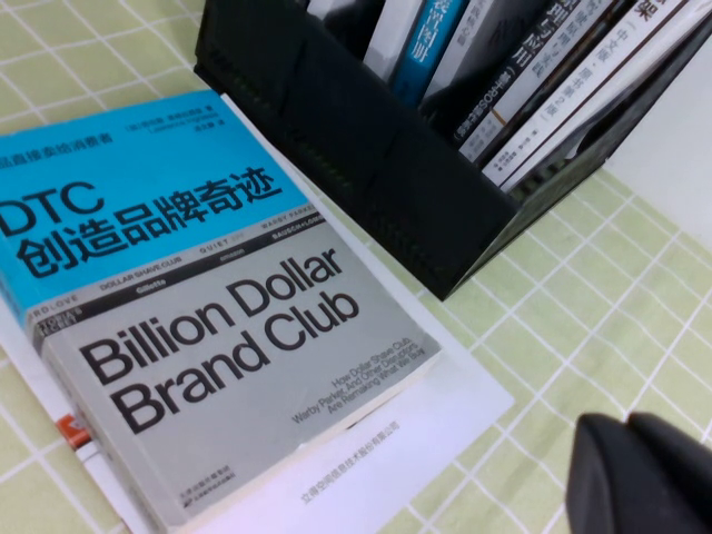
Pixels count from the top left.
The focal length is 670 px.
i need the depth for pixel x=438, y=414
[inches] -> About 15.2 in from the camera.
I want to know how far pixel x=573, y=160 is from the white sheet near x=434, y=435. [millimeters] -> About 185 mm, straight-line.
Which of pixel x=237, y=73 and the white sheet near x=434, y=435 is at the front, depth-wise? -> It looks like the white sheet near x=434, y=435 is nearer.
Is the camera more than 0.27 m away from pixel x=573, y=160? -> Yes
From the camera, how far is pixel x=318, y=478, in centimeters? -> Around 33.8 cm.
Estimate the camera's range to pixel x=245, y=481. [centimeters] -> Its depth is about 29.5 cm.
